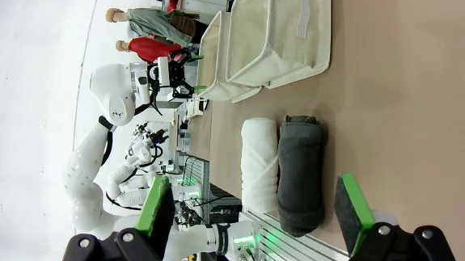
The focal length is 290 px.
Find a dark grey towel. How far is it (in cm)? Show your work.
Pixel: (302, 142)
Endpoints: (299, 236), (303, 116)
Span in pixels = √((303 - 299)² + (236 - 116)²) = 120 px
Actual span ≈ 21.3 cm
Distance = focal length · actual span / span in pixels = 290 · 21.3 / 120 = 51.5 cm
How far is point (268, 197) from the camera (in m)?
0.63
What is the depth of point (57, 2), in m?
4.71
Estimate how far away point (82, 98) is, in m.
4.80
